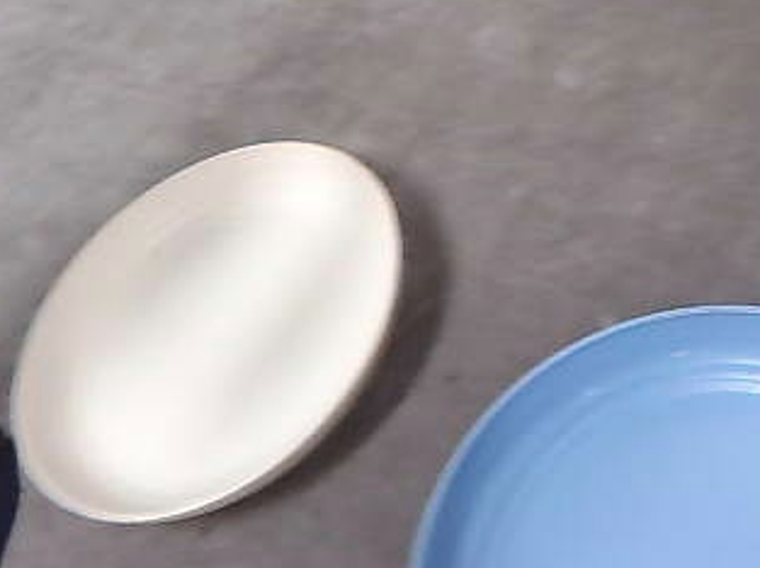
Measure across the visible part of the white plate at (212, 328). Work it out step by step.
True size ≈ 19.6 cm
Edge pixels: (49, 494), (370, 173)
Apparent size = √((370 - 49)² + (494 - 173)²) = 454 px
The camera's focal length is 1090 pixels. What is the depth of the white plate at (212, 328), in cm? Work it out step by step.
Depth = focal length × true size / apparent size = 1090 × 19.6 / 454 = 47.1 cm
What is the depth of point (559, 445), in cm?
39.5
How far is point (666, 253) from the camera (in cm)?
44.3
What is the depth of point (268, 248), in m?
0.534
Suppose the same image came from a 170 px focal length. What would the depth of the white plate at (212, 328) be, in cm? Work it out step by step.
Depth = focal length × true size / apparent size = 170 × 19.6 / 454 = 7.3 cm
